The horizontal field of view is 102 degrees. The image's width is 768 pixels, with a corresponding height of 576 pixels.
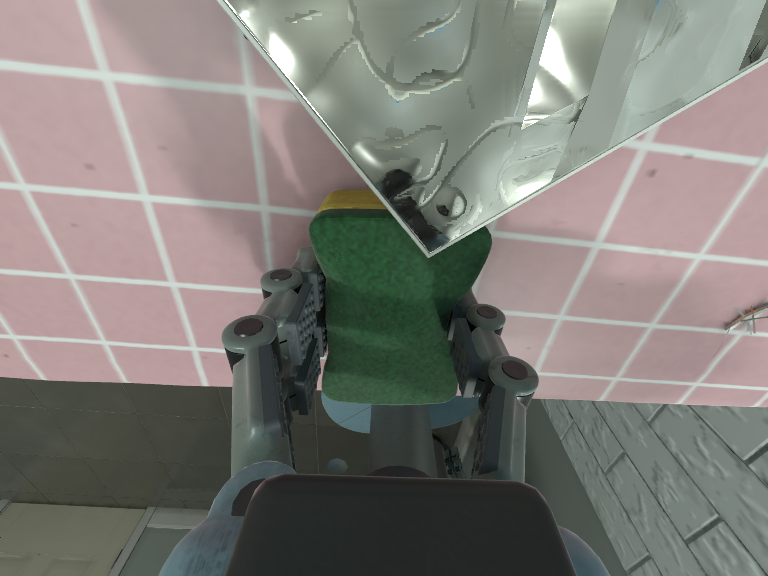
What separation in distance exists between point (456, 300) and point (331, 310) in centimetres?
5.0

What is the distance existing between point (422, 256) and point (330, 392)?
8.3 centimetres

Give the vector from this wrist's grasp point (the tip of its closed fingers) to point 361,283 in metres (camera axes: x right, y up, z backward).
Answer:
(-0.009, 0.007, 0.028)

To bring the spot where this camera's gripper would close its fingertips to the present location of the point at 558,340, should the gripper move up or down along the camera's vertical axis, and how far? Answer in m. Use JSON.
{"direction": "down", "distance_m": 0.024}

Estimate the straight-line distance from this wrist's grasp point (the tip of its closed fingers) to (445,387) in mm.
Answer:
51

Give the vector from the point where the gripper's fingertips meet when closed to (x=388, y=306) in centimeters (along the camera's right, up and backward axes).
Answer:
(0.1, -0.2, 2.4)

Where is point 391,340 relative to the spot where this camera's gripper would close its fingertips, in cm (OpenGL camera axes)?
(0.2, -1.7, 1.5)

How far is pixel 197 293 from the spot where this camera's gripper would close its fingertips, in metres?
0.097

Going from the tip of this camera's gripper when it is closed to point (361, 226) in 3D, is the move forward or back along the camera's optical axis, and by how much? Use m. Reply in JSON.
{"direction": "back", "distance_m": 0.041}

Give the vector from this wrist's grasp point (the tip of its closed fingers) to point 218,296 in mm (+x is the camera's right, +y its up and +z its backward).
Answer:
(-86, 1, -14)

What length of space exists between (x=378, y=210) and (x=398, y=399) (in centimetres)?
9.2

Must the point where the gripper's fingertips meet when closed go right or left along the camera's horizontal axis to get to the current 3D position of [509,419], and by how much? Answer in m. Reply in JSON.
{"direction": "right", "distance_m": 0.033}

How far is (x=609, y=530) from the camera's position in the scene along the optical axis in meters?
0.561

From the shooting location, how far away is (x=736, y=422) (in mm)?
383

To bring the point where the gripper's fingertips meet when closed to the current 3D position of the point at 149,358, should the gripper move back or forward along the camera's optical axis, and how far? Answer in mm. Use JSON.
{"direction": "forward", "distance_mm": 38}

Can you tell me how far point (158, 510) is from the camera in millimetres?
1871

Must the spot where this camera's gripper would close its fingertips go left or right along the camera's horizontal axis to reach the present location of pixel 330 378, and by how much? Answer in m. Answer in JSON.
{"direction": "left", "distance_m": 0.026}

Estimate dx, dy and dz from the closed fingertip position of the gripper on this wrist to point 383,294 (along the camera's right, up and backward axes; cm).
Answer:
(-0.1, 0.2, 2.7)

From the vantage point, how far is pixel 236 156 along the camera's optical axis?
0.124m

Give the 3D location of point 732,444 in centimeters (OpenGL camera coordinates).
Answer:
(42.9, -19.3, -38.5)
